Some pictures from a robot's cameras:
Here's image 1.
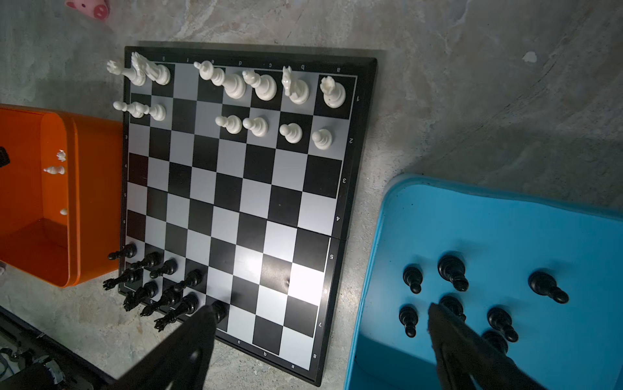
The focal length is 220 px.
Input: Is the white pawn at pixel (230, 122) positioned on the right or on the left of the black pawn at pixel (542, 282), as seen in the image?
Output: left
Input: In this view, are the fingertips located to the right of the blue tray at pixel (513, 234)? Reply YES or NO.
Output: NO
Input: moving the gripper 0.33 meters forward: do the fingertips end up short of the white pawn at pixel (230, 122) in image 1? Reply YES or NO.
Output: NO
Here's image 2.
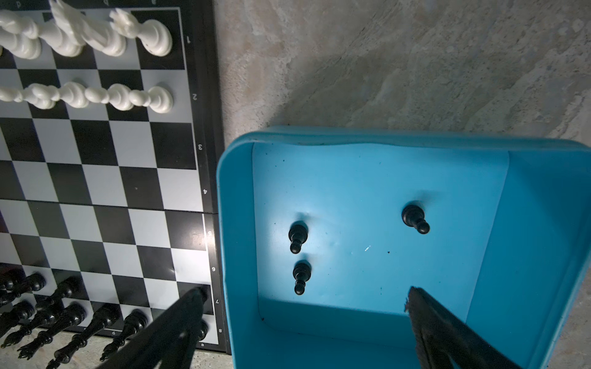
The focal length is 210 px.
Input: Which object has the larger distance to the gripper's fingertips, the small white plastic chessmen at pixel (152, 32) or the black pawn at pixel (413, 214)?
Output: small white plastic chessmen
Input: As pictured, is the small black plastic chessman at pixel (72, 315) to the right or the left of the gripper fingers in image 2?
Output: left
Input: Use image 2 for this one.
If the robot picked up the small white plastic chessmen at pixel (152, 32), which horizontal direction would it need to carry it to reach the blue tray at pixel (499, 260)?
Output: right
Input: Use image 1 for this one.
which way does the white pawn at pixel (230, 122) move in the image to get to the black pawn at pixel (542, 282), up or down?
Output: down
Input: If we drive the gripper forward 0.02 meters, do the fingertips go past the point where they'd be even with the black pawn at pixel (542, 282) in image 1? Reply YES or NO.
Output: NO
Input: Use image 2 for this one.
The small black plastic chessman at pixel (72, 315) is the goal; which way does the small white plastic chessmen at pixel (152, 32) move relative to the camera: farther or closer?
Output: farther
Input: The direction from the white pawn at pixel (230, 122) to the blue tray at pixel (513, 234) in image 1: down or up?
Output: down
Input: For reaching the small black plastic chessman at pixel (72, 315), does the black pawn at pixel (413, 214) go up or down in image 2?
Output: down
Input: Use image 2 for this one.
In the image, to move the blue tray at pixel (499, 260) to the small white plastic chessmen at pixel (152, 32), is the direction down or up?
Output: up
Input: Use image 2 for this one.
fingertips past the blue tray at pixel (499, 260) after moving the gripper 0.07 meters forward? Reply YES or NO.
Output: YES
